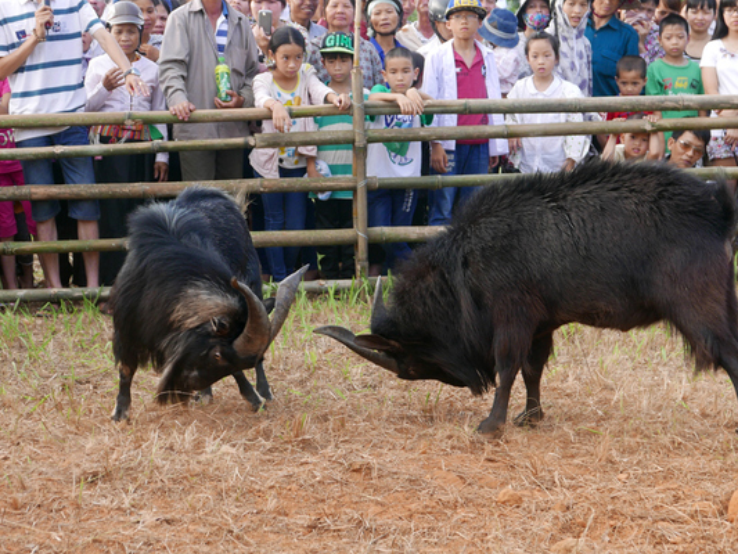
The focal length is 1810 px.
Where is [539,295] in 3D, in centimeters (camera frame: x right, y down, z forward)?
(77, 8, 819)

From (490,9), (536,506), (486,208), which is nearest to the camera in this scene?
(536,506)

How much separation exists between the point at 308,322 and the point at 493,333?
12.5 feet

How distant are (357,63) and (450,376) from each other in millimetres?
4109

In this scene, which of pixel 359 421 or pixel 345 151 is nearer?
pixel 359 421

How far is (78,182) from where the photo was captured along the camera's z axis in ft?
43.1

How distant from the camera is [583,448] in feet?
26.7

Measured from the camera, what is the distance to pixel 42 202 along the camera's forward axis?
13129 mm

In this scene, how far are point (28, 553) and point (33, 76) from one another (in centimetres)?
716

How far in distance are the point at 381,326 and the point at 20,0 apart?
5.12 m

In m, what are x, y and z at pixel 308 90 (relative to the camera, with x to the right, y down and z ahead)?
(-0.45, -1.39, 13.49)

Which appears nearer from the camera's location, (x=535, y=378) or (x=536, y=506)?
(x=536, y=506)

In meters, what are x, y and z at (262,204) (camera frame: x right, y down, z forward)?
(-0.83, -0.57, 14.11)

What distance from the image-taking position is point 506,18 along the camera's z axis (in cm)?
1570

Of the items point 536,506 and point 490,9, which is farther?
point 490,9

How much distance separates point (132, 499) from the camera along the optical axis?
692cm

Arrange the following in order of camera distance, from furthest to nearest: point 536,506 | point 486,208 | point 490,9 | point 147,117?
point 490,9 > point 147,117 > point 486,208 > point 536,506

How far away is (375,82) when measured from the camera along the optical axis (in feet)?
47.0

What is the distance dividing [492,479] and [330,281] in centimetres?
611

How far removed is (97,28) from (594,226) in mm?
5584

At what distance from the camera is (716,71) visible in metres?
14.5

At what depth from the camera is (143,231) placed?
8787 millimetres

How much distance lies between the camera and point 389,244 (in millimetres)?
14373
